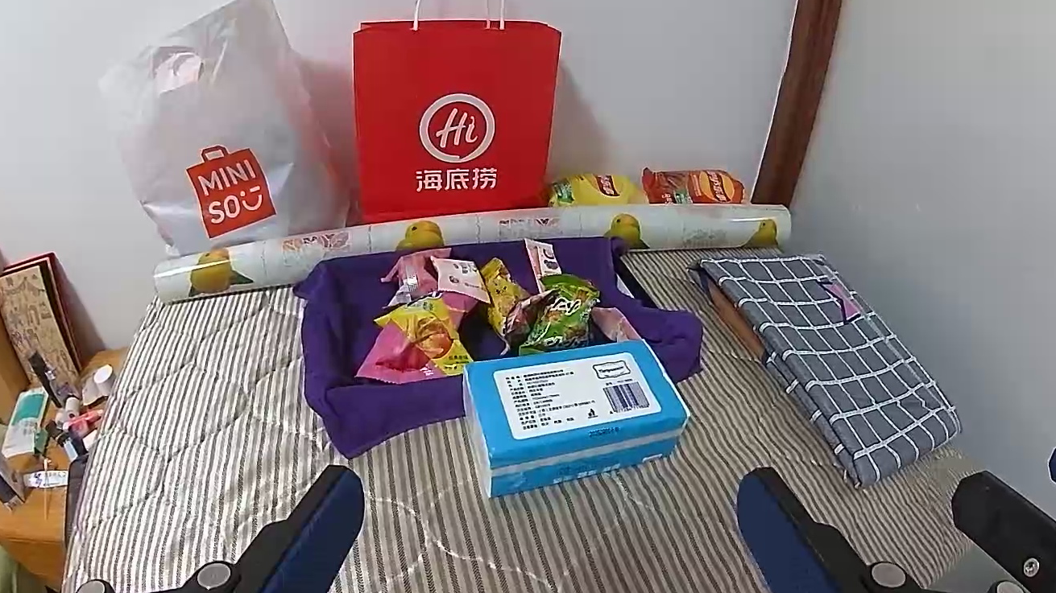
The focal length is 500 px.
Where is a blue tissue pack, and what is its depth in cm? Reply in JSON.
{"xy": [575, 413], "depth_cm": 35.0}
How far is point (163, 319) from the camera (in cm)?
44.7
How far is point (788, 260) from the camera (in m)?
0.628
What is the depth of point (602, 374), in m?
0.381
